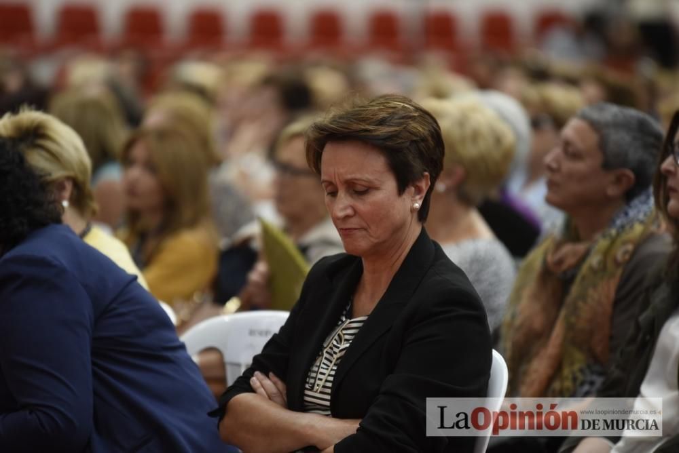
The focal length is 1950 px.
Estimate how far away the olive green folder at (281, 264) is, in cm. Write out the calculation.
Opposite edges: (269, 222), (281, 310)
True size: about 31.0 cm
Size in the image = sqrt((281 - 269)^2 + (310 - 222)^2) = 89 px
Distance from the camera = focal length * true size / size in the image = 1950 * 31.0 / 89 = 679.2 cm
